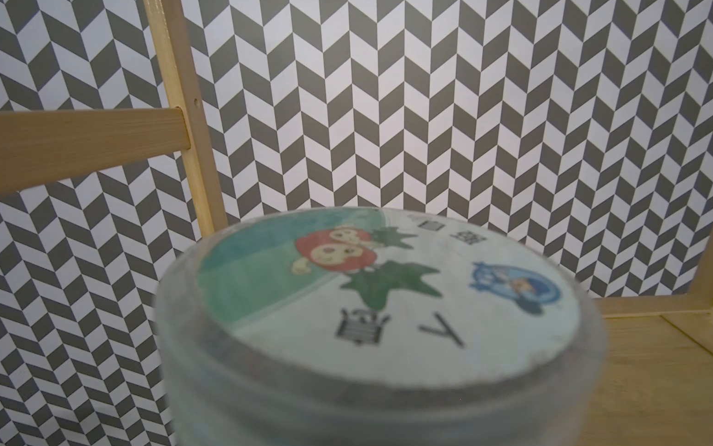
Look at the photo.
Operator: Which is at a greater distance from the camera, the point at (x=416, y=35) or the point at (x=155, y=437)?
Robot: the point at (x=155, y=437)
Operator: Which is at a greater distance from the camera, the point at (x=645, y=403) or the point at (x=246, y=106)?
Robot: the point at (x=246, y=106)
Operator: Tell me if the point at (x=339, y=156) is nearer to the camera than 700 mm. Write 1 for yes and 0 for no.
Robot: 1
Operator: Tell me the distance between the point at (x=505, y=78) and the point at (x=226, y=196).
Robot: 323 mm
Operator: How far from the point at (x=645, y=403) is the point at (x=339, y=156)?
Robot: 291 mm
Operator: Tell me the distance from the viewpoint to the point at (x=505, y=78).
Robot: 334 mm
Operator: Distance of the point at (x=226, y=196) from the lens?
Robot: 339 mm
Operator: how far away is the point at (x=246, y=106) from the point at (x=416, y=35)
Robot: 182 mm
